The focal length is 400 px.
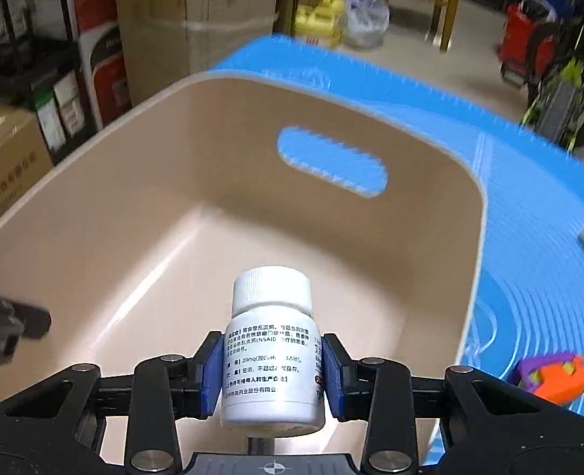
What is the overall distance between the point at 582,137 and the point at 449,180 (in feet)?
4.51

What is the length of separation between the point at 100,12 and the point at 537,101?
3.536ft

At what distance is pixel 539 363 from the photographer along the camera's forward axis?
250 mm

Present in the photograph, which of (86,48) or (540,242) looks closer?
(540,242)

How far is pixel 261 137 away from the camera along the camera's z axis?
282 mm

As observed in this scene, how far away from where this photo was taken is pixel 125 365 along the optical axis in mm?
239

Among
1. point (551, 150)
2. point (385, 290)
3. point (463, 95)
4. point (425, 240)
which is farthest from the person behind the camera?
point (463, 95)

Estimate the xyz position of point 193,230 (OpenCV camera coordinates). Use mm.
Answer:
(-78, -6, 318)

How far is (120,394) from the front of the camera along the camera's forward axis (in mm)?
82

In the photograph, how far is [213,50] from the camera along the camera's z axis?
92.9 centimetres

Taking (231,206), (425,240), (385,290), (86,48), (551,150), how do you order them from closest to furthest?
1. (425,240)
2. (385,290)
3. (231,206)
4. (551,150)
5. (86,48)

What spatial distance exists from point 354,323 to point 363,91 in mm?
325

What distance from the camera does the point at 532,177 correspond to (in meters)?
0.42

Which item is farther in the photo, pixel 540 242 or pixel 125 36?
pixel 125 36

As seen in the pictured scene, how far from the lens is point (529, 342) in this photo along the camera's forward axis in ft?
0.93

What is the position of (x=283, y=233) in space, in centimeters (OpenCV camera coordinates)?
(-0.7, -0.3, 32.1)

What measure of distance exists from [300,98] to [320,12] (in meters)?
1.28

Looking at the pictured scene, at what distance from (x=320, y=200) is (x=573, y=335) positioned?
10.11 inches

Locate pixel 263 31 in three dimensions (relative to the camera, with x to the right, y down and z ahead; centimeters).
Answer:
(-8.0, -60.6, 108.1)

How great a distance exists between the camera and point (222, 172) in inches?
12.18

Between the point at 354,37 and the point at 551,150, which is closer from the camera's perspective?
the point at 551,150

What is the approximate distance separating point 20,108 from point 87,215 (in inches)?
34.53

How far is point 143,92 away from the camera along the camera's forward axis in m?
1.03
